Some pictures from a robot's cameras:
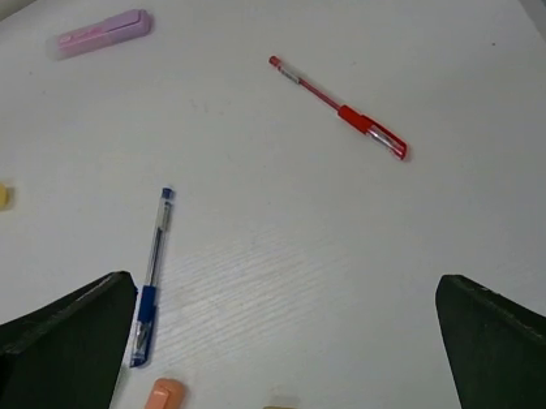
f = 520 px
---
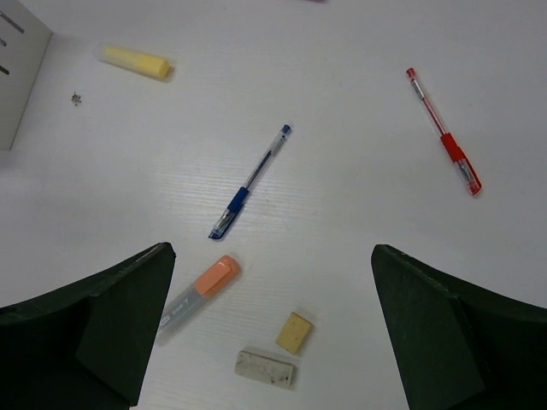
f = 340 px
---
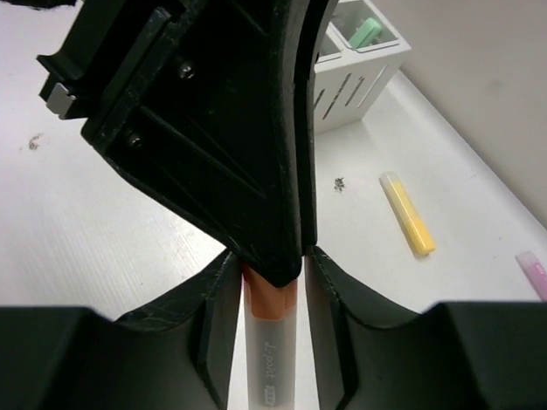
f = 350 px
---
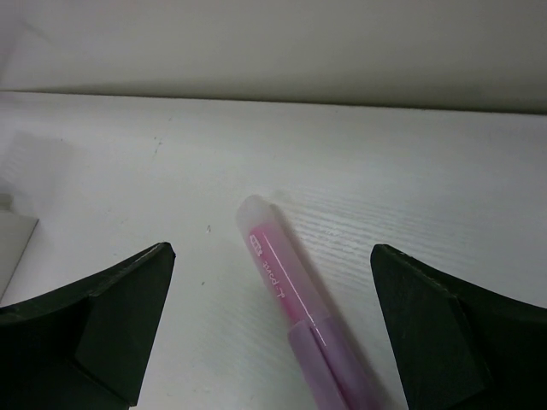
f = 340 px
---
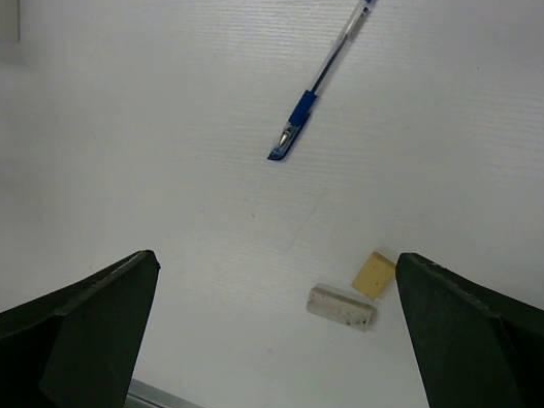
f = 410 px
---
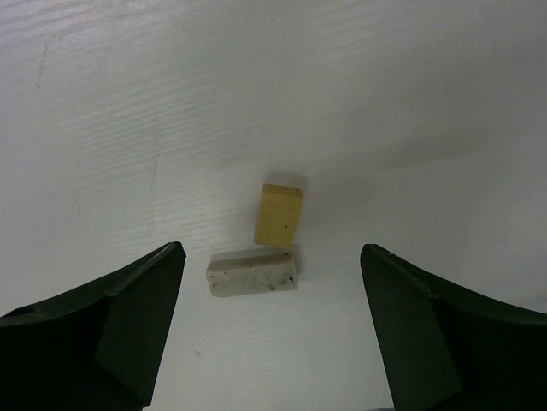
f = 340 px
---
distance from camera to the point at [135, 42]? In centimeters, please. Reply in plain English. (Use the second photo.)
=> The depth of the point at [135, 42] is 45 centimeters.
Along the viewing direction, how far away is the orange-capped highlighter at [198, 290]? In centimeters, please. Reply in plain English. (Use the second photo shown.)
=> Seen from the camera, the orange-capped highlighter at [198, 290] lies at a depth of 34 centimeters.
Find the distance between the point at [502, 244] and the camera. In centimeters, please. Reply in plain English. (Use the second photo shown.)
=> In camera coordinates, the point at [502, 244] has a depth of 30 centimeters.
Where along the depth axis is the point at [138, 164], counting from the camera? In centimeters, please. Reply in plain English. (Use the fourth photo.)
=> The distance between the lens and the point at [138, 164] is 28 centimeters.
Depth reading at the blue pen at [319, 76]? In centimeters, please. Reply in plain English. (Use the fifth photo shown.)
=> Relative to the camera, the blue pen at [319, 76] sits at a depth of 32 centimeters.
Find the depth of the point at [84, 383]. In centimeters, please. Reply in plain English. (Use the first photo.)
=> The distance between the lens and the point at [84, 383] is 11 centimeters.
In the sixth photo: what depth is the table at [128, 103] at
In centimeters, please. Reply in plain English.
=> The table at [128, 103] has a depth from the camera of 17 centimeters.
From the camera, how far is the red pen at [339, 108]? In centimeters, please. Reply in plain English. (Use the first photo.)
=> The red pen at [339, 108] lies at roughly 41 centimeters from the camera.
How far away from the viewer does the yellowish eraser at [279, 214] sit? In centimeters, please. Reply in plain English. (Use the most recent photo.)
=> From the lens, the yellowish eraser at [279, 214] is about 18 centimeters away.
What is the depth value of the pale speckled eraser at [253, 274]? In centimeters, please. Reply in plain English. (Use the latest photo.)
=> Relative to the camera, the pale speckled eraser at [253, 274] sits at a depth of 20 centimeters.
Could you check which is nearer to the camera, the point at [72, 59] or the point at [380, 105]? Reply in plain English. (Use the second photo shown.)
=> Between the point at [72, 59] and the point at [380, 105], the one more in the foreground is the point at [380, 105].
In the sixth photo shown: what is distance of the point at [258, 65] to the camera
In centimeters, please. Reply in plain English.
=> Relative to the camera, the point at [258, 65] sits at a depth of 16 centimeters.
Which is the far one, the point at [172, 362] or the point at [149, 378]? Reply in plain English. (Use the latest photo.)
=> Of the point at [172, 362] and the point at [149, 378], the one farther from the camera is the point at [172, 362].
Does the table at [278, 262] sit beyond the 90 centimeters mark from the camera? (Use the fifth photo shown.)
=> No.
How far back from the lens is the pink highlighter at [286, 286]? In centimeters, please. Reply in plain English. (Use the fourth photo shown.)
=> The camera is separated from the pink highlighter at [286, 286] by 15 centimeters.
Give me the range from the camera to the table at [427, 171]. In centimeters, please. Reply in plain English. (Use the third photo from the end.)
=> The table at [427, 171] is at a depth of 15 centimeters.
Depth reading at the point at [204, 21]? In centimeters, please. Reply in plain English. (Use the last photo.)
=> The point at [204, 21] is at a depth of 15 centimeters.
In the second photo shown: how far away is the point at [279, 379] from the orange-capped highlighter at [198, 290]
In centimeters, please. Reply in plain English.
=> The distance of the orange-capped highlighter at [198, 290] from the point at [279, 379] is about 11 centimeters.
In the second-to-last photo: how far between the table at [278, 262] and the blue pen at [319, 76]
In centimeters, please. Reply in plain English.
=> distance from the table at [278, 262] to the blue pen at [319, 76] is roughly 16 centimeters
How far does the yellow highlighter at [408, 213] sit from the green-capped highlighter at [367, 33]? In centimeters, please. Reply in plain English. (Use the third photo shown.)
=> From the green-capped highlighter at [367, 33] to the yellow highlighter at [408, 213] it is 23 centimeters.
